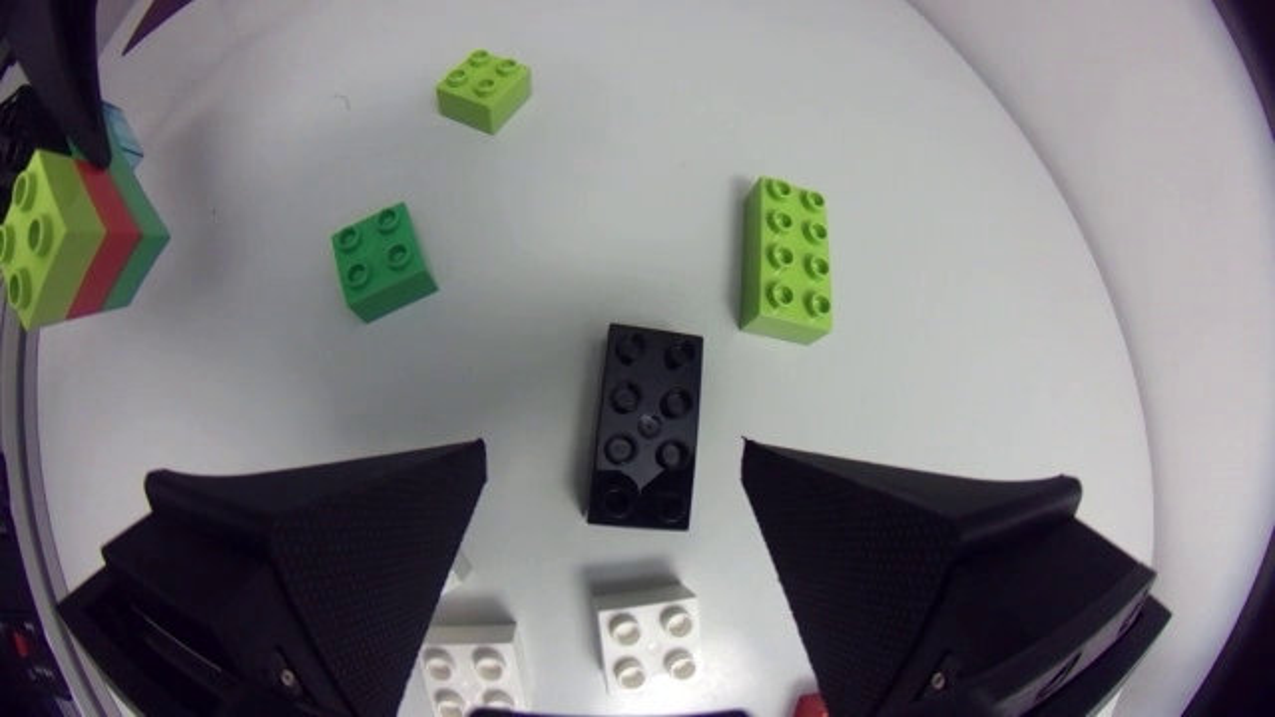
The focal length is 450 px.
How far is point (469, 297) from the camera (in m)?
0.160
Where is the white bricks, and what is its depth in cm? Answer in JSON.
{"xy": [646, 638], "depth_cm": 11.6}
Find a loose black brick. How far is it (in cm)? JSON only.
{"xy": [648, 407], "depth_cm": 13.7}
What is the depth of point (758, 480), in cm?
9.9
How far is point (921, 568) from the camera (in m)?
0.044
